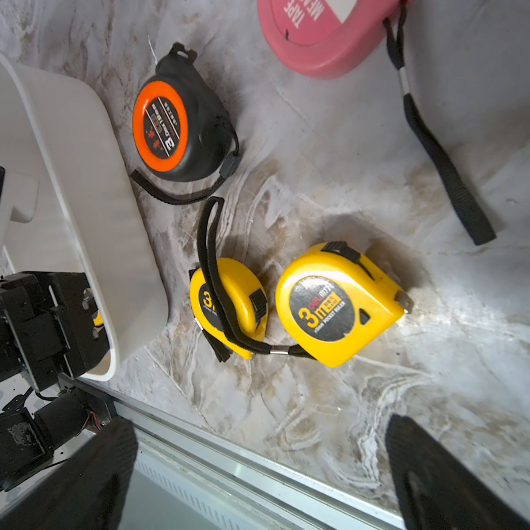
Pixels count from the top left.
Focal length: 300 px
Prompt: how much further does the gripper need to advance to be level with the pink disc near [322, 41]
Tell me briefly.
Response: 84mm forward.

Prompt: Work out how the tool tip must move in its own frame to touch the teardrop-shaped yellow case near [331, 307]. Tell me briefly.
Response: Travel 33mm right, 4mm up and 60mm forward.

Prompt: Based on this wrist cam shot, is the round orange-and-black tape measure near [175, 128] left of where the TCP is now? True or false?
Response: true

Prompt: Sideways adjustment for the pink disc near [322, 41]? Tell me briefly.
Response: 23mm right.

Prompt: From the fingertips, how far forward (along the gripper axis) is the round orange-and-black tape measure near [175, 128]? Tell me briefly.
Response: Still 114mm.

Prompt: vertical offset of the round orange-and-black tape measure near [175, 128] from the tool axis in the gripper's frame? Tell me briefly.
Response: About 76mm up.

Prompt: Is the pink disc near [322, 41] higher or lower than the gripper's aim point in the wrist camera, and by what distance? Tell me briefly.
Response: Moving 109mm up aligns it.

